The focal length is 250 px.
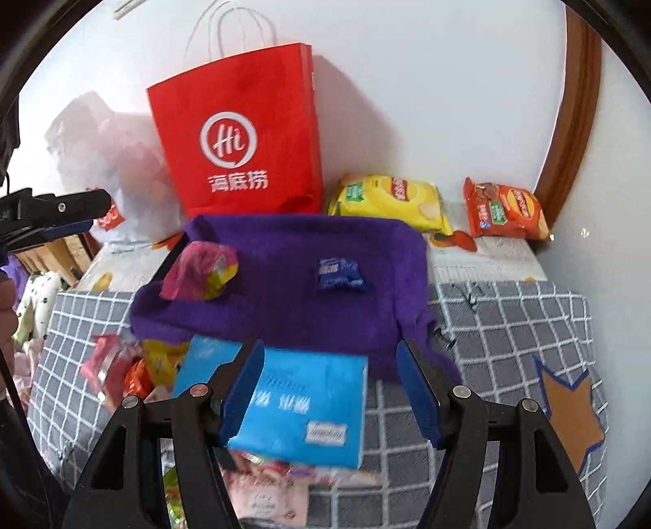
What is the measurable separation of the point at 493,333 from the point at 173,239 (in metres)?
0.519

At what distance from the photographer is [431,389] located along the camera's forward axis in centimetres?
7.5

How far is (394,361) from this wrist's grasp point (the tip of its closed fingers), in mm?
102

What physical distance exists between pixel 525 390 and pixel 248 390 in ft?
0.903

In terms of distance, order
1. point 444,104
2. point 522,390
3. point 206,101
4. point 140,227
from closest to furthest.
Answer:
point 522,390, point 206,101, point 444,104, point 140,227

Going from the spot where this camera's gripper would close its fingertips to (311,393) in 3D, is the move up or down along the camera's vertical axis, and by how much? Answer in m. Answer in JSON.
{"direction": "down", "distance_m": 0.045}

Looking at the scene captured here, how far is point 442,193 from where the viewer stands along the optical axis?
0.434 metres

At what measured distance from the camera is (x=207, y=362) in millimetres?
179

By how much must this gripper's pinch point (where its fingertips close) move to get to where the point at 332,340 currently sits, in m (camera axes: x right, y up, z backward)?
(0.001, -0.028, -0.121)

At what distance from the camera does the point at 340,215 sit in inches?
13.59

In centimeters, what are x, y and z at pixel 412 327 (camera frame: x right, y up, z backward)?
(7.6, -4.6, -22.1)

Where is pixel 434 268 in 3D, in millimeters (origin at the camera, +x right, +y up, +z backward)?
(140, 11, -318)

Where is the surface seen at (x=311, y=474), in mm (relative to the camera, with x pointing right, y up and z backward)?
(-14, -147, -144)

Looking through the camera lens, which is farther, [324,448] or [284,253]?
[284,253]

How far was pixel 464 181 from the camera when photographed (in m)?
0.408

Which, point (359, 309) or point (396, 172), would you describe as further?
point (396, 172)

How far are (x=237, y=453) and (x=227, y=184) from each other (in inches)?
13.34

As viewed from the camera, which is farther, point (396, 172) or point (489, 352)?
point (396, 172)

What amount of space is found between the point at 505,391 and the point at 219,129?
46.0 centimetres

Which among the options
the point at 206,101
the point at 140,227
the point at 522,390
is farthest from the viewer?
the point at 140,227

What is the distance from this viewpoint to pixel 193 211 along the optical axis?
36.9 centimetres

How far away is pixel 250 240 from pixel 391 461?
0.335 metres

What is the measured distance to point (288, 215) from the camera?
1.147 feet

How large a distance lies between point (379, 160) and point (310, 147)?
0.536 feet

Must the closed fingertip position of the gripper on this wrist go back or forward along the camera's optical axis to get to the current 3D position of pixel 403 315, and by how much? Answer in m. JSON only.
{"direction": "forward", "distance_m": 0.108}

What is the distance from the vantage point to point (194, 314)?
0.901 ft

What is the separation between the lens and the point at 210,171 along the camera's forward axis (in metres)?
0.315
